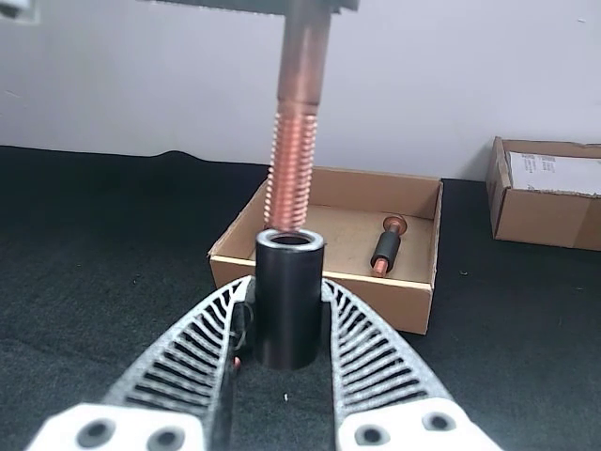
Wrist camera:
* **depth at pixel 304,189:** 4.3 inches
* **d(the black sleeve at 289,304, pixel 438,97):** 15.5 inches
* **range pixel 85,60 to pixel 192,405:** 21.9 inches
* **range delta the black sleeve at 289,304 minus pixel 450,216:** -11.7 inches
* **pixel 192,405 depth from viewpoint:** 3.2 inches
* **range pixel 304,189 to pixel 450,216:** 13.1 inches
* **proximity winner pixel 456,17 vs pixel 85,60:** Pixel 456,17
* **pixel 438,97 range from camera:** 17.5 inches
